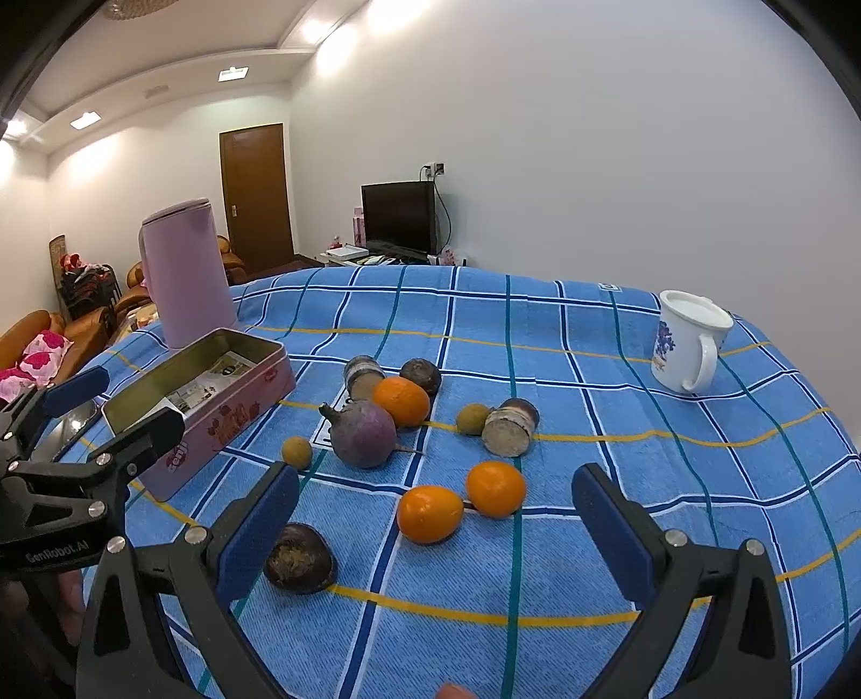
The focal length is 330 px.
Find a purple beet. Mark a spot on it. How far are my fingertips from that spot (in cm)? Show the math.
Where the fingertips would meet: at (436, 461), depth ≈ 12.9 cm
Purple beet: at (363, 430), depth ≈ 21.9 cm
Forward = object depth − fingertip depth = 21.9 − 12.9 = 9.0 cm
Right of the fingertips ≈ -4.9 cm
Down from the fingertips ≈ 0.5 cm
Straight-line distance = √(forward² + right² + down²) = √(9.0² + (-4.9)² + 0.5²) = 10.3 cm
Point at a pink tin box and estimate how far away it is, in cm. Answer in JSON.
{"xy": [195, 382], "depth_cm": 34.0}
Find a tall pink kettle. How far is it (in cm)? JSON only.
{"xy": [183, 270], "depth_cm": 35.9}
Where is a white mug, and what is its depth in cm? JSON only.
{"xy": [694, 326], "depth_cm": 26.1}
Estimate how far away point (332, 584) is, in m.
0.157
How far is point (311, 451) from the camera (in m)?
0.240
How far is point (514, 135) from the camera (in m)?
1.248
